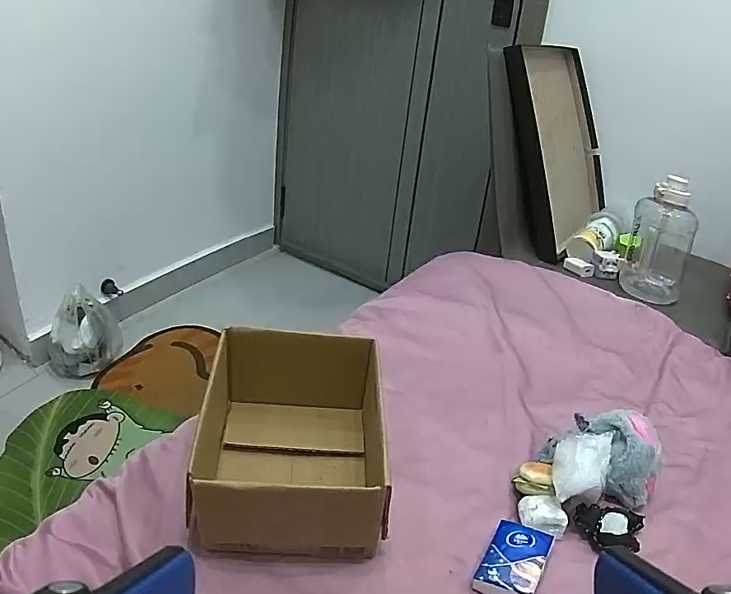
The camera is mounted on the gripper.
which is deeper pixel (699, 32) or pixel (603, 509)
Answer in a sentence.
Between pixel (699, 32) and pixel (603, 509), the one lying at greater depth is pixel (699, 32).
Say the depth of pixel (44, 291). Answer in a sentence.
Judging by eye, pixel (44, 291) is 1.4 m from the camera.
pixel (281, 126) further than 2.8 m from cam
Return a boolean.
False
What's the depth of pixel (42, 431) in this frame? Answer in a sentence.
The camera is separated from pixel (42, 431) by 1.2 m.
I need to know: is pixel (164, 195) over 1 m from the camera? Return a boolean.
True
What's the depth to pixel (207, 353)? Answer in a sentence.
The distance between the lens and pixel (207, 353) is 1.5 m.
